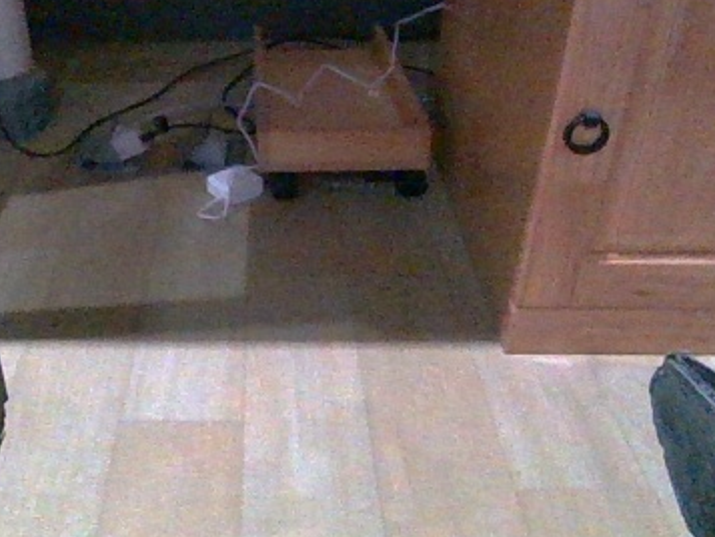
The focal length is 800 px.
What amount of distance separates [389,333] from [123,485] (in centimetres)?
35.1

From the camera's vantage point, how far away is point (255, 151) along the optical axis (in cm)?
116.3

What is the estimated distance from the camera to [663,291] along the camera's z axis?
2.978 feet

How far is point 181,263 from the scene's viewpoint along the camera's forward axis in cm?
103.1

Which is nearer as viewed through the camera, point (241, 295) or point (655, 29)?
point (655, 29)

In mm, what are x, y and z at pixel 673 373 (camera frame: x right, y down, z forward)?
(38, 13, 103)

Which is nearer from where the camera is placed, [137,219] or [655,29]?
[655,29]

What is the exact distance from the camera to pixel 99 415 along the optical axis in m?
0.817

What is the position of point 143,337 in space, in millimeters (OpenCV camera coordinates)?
(-250, 81, 917)

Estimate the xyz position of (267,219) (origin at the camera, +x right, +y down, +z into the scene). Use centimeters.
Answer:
(-12.8, -7.0, 112.1)

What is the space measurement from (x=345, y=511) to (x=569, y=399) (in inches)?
10.98

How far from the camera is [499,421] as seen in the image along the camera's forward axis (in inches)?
33.53

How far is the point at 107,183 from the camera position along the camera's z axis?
1.177m

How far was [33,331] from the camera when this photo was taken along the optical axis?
2.977ft

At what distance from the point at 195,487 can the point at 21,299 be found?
1.203 ft

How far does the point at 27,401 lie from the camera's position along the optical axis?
2.700 feet

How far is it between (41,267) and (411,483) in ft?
1.802

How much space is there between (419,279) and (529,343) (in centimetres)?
16.3

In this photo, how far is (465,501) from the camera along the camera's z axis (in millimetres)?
768

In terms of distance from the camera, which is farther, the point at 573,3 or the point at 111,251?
the point at 111,251

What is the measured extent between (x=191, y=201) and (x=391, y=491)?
0.557 m
